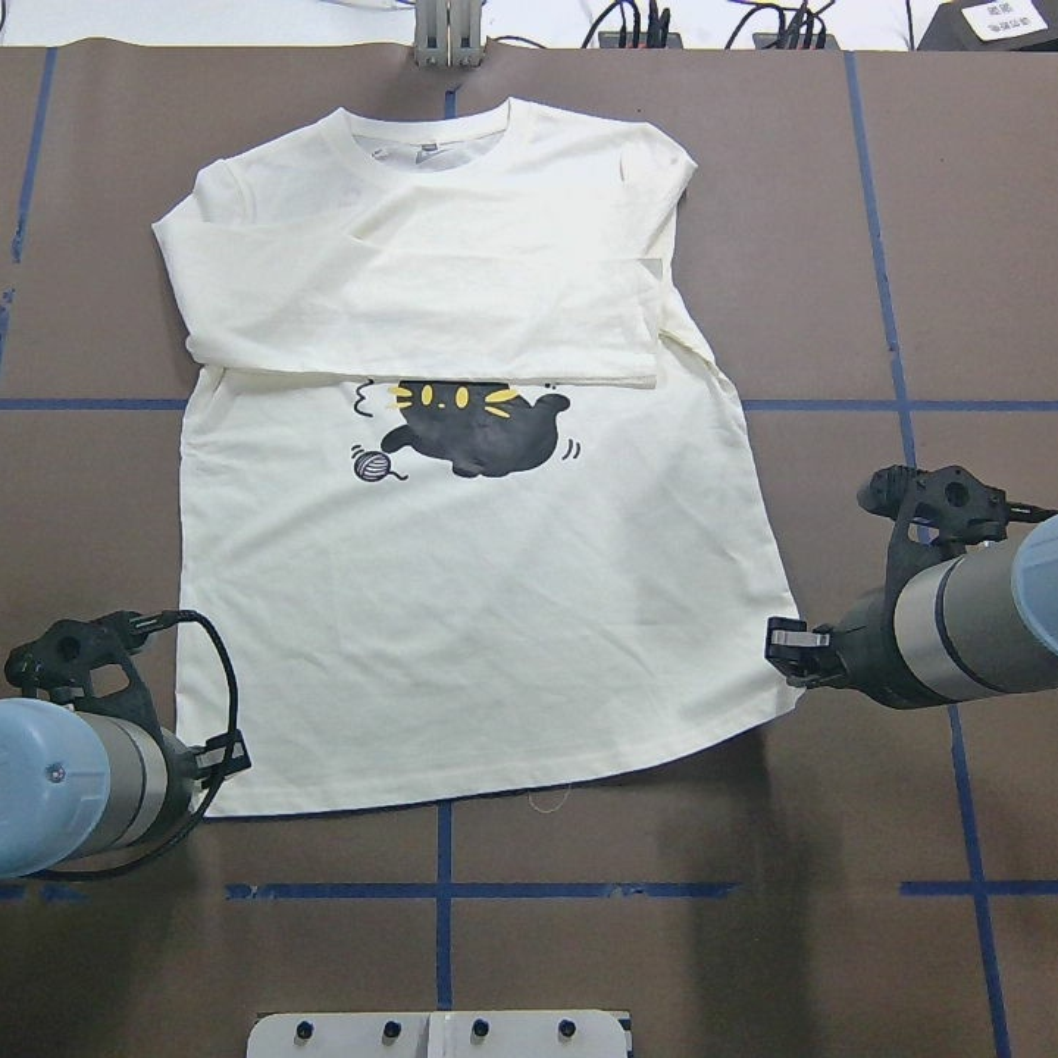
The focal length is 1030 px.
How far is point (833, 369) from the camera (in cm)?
91.9
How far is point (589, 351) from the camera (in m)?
0.912
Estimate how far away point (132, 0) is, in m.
1.198
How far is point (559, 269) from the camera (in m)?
0.938
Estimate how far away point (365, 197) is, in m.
0.964
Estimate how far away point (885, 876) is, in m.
0.764
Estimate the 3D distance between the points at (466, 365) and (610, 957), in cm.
49.4
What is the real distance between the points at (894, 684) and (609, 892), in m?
0.291
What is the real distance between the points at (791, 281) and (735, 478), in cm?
21.0
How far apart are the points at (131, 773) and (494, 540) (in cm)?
40.1
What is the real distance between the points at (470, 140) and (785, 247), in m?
0.317
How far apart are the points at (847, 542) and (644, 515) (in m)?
0.171
